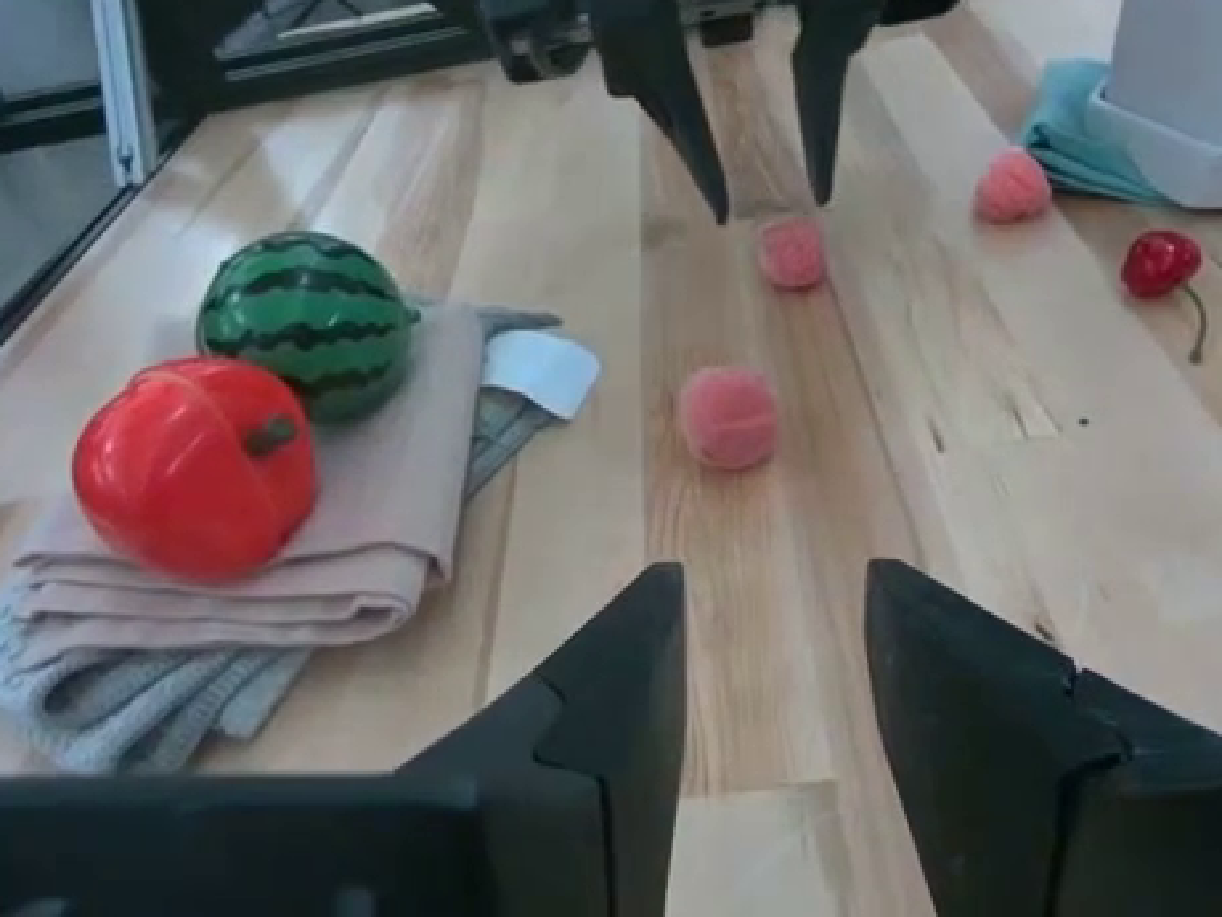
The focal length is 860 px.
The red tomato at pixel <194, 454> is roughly 6cm across.
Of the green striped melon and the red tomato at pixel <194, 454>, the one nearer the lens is the red tomato.
